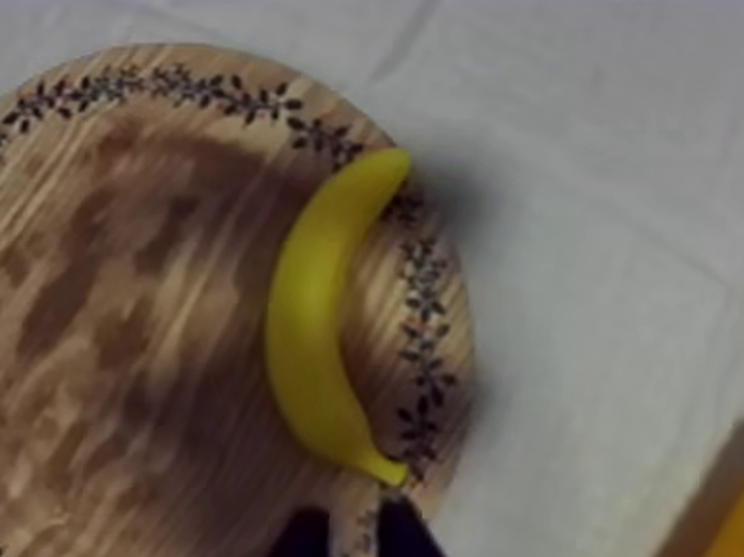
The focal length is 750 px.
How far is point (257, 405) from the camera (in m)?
0.343
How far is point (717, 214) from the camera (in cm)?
36.7
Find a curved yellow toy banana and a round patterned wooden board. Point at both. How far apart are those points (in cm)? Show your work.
Curved yellow toy banana: pixel (320, 322), depth ≈ 31.5 cm
Round patterned wooden board: pixel (62, 342), depth ≈ 33.8 cm
Offset in the image plane ≈ 12.8 cm
Depth offset = 33.8 - 31.5 = 2.3 cm
Straight-line distance = √(offset in the image plane² + depth offset²) = √(12.8² + 2.3²) = 13.0 cm
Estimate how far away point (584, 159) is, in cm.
36.1
